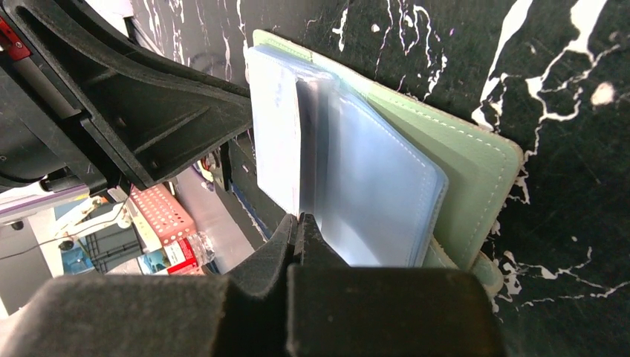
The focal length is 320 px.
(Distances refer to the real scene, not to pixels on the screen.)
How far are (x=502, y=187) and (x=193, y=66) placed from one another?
312mm

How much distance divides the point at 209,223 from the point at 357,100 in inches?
18.77

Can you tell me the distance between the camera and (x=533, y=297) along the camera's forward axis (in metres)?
0.099

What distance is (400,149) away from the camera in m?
0.114

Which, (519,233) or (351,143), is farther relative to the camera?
(351,143)

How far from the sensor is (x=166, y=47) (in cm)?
39.2

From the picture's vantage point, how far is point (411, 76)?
11.0 centimetres

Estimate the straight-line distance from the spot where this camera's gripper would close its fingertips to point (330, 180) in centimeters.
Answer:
2.5

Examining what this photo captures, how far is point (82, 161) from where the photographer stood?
159 mm

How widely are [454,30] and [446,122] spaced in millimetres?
27

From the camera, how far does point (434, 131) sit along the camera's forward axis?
107mm

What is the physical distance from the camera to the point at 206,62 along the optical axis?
287 mm

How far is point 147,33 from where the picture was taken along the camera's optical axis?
46.7 centimetres

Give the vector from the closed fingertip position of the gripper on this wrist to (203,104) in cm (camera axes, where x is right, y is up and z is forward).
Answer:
(-5.8, 6.3, 3.9)

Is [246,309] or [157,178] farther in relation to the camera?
[157,178]

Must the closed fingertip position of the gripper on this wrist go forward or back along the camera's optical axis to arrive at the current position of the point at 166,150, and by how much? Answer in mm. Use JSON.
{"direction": "forward", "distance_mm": 43}

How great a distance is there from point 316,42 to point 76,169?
0.133 m

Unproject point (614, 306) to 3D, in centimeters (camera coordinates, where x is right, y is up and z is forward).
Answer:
(7.6, -3.2, 8.2)

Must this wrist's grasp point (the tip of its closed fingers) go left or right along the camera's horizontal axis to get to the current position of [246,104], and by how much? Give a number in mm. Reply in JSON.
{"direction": "left", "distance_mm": 35}

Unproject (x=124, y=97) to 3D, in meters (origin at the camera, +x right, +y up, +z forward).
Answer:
(-0.101, 0.044, 0.169)

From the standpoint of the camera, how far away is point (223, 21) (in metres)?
0.226

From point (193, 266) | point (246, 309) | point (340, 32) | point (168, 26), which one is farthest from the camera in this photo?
point (193, 266)

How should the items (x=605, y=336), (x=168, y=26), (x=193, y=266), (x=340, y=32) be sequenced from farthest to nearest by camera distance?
(x=193, y=266), (x=168, y=26), (x=340, y=32), (x=605, y=336)

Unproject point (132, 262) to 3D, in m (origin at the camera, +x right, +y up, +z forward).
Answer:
(-0.321, -0.141, 0.560)

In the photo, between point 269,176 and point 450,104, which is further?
point 269,176

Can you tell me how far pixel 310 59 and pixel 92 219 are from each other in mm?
1390

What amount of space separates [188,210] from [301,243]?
2.266ft
